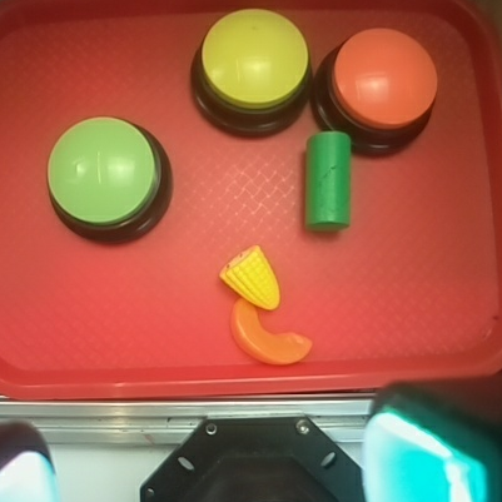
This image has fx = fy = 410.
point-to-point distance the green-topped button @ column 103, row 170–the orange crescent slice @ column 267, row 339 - 153 millimeters
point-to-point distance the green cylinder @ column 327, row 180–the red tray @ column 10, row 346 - 247 millimeters
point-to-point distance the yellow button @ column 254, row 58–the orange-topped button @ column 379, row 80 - 83 millimeters
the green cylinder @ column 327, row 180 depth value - 268 millimeters
